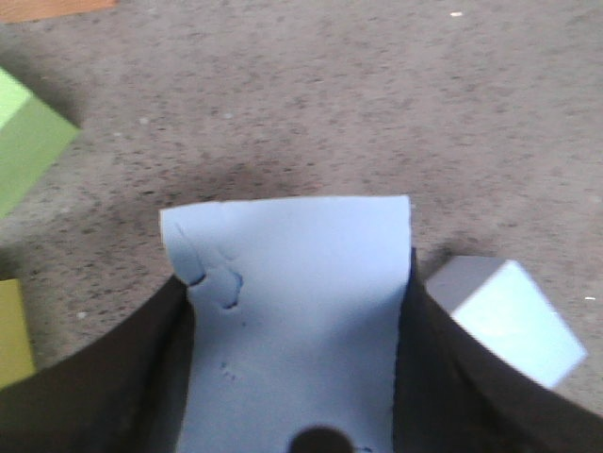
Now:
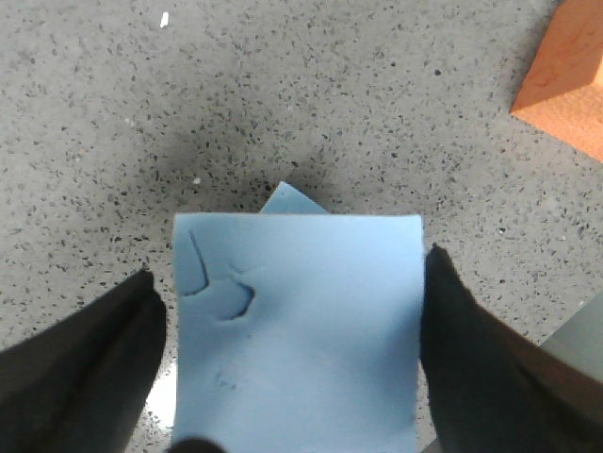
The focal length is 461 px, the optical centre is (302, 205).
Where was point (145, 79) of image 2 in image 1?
[379, 144]
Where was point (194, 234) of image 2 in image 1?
moved
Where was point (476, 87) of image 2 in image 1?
out of view
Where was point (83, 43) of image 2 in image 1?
[341, 104]
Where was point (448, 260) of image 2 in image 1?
on the gripper
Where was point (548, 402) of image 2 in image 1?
on the gripper
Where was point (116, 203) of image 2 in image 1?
hidden
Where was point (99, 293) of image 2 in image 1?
hidden
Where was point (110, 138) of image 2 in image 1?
[342, 181]
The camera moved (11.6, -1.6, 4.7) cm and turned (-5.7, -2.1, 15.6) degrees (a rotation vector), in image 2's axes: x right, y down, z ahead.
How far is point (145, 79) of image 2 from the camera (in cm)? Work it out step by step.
In image 1: (379, 144)
Lens distortion: small
Without the rotation = (379, 144) rotated by (5.7, 2.1, -15.6) degrees = (372, 75)
Disparity in x = 372 - 145 = 227 px
Pixels from centre = 372 - 302 = 70 px
Depth = (focal length * move right - pixels from centre * move ahead) / disparity = (461 * 11.6 - 70 * 4.7) / 227 = (5347.6 - 329) / 227 = 5018.6 / 227 = 22.1 cm
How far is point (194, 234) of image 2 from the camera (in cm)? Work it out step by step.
In image 1: it moved, so can't triangulate
Depth ≈ 10.8 cm
